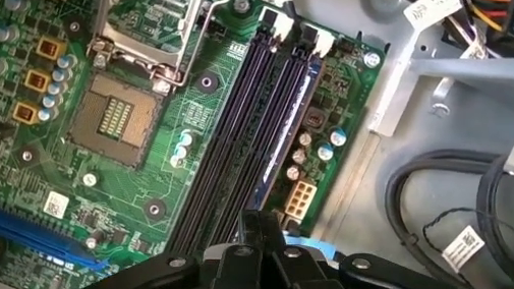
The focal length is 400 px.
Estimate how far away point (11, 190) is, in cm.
22.1
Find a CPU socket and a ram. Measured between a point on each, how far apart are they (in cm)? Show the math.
CPU socket: at (116, 119), depth ~ 21.4 cm
Ram: at (290, 126), depth ~ 18.4 cm
Offset across the image ~ 8.8 cm
Depth offset = 21.4 - 18.4 = 3.0 cm
Total distance = sqrt(offset across the image**2 + depth offset**2) = sqrt(8.8**2 + 3.0**2) = 9.3 cm
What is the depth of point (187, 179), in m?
0.217
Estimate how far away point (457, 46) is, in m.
0.207
